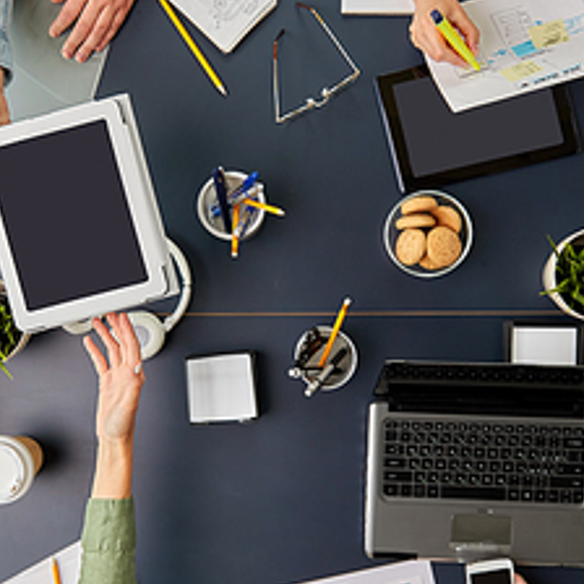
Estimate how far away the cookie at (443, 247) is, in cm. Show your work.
Endpoints: (441, 226), (441, 268)
Actual span ≈ 7.1 cm
Span in pixels = 268 - 226 = 42 px
Focal length ≈ 660 px
Depth = focal length * actual span / span in pixels = 660 * 7.1 / 42 = 111.6 cm
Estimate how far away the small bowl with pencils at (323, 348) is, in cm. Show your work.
Endpoints: (344, 299), (344, 385)
Actual span ≈ 15.0 cm
Span in pixels = 385 - 299 = 86 px
Depth = focal length * actual span / span in pixels = 660 * 15.0 / 86 = 115.1 cm
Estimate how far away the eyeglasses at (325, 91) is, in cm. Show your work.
Endpoints: (298, 2), (298, 117)
Actual span ≈ 20.6 cm
Span in pixels = 117 - 2 = 115 px
Depth = focal length * actual span / span in pixels = 660 * 20.6 / 115 = 118.2 cm
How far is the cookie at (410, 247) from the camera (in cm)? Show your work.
Endpoints: (411, 228), (411, 266)
Actual span ≈ 6.4 cm
Span in pixels = 266 - 228 = 38 px
Depth = focal length * actual span / span in pixels = 660 * 6.4 / 38 = 111.2 cm
